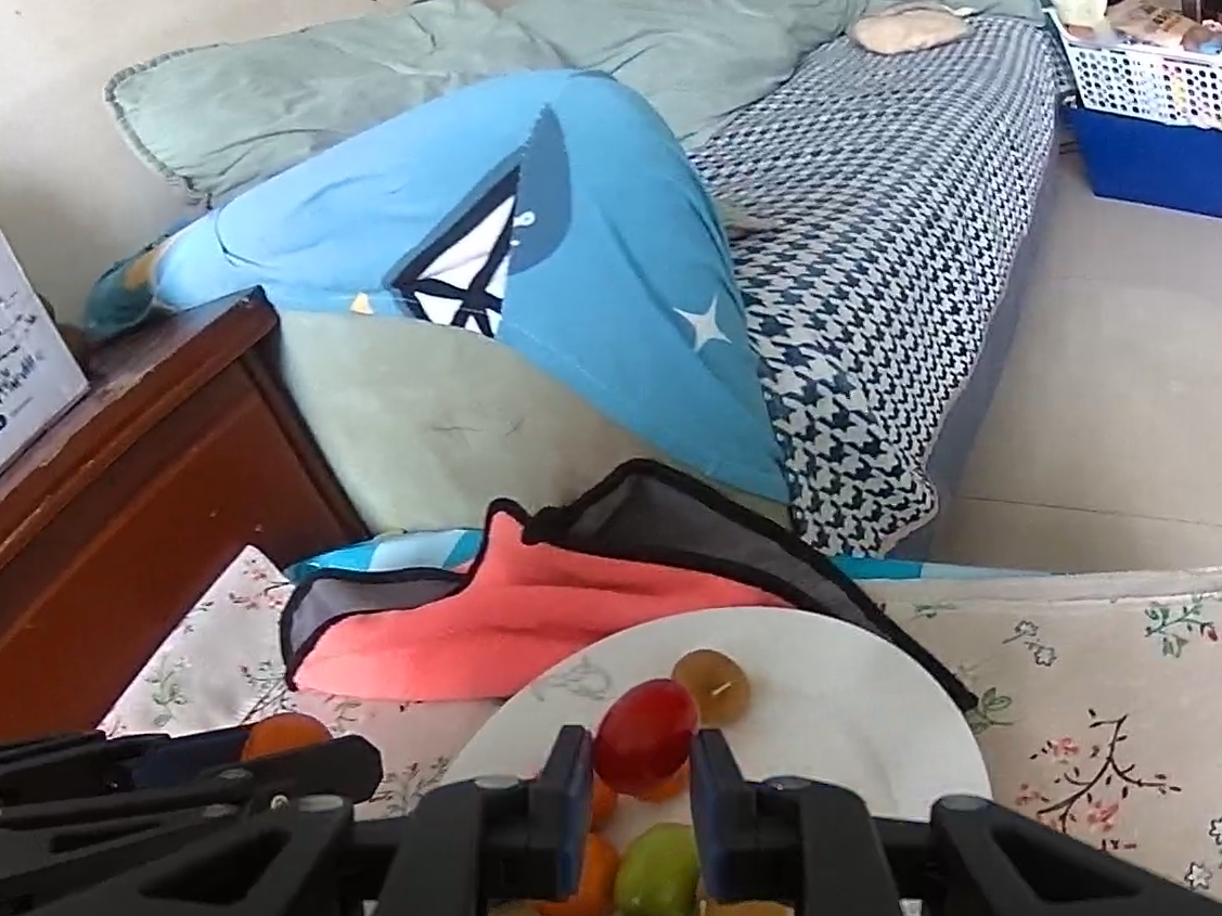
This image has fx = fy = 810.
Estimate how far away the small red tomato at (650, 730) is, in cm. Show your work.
Real size ~ 2.2 cm
Opposite edges: (606, 782), (686, 689)
Size in the image = sqrt((686 - 606)**2 + (782 - 689)**2) = 123 px
Distance from the camera = focal length * real size / size in the image = 810 * 2.2 / 123 = 14.5 cm
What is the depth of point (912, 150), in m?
0.708
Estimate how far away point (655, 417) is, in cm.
36.4
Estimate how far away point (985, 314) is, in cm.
78.3
